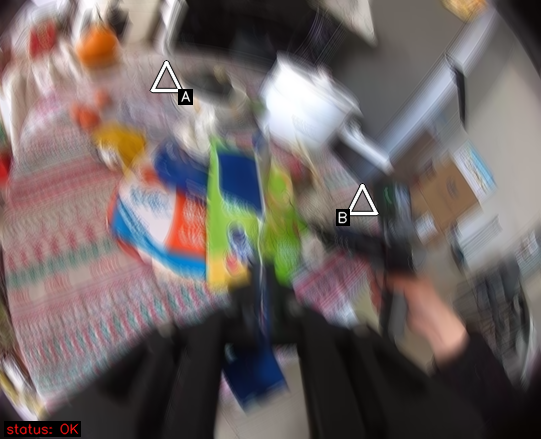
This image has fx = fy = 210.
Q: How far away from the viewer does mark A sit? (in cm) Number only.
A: 40.5
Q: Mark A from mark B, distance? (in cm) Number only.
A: 61.0
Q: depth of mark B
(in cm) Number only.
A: 51.1
